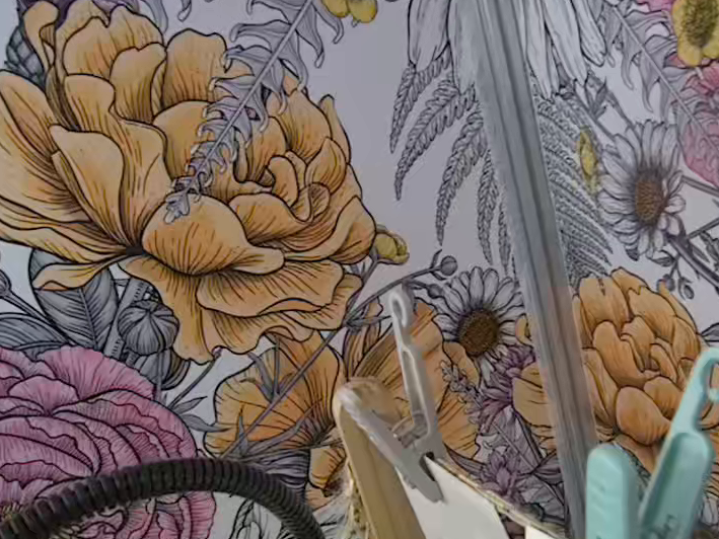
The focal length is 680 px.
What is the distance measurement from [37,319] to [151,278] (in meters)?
0.097

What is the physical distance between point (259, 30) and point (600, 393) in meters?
0.506

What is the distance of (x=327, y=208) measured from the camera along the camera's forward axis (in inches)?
27.42

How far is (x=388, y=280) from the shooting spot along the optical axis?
72.6 centimetres

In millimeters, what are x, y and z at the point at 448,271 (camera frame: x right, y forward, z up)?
(102, 747, -6)

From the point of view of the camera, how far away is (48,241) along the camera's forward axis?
0.628m

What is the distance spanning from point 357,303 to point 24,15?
34.7 cm

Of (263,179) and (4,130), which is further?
(263,179)

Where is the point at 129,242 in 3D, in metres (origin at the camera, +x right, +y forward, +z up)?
(-0.195, 0.646, 0.015)

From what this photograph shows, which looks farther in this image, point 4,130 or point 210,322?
point 210,322

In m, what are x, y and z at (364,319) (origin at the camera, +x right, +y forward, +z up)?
(0.010, 0.721, -0.054)

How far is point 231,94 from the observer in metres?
0.661

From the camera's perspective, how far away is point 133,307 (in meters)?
0.653

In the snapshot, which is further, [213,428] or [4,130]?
[213,428]

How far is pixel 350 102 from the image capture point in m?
0.694

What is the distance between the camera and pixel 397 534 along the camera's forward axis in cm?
28.4

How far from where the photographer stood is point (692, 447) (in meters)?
0.152

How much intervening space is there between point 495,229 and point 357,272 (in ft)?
0.540

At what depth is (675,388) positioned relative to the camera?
2.103 feet

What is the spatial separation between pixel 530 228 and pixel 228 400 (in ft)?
1.203

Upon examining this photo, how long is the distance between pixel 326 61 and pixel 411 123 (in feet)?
0.320
